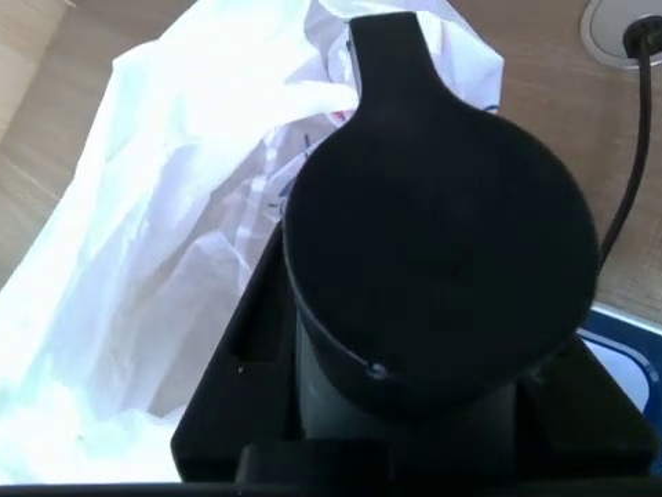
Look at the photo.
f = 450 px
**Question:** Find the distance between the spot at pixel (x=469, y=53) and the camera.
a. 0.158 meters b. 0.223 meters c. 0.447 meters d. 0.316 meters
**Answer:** a.

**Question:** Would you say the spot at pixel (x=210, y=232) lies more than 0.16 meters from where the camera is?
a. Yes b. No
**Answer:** a.

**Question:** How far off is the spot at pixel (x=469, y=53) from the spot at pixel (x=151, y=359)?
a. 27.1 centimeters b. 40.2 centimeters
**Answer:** a.

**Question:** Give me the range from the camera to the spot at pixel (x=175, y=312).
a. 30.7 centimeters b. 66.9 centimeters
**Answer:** a.

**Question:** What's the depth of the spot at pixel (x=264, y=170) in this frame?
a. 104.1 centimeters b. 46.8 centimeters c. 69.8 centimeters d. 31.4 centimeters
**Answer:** d.

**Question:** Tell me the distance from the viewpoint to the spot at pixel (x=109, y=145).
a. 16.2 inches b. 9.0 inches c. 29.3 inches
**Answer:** b.

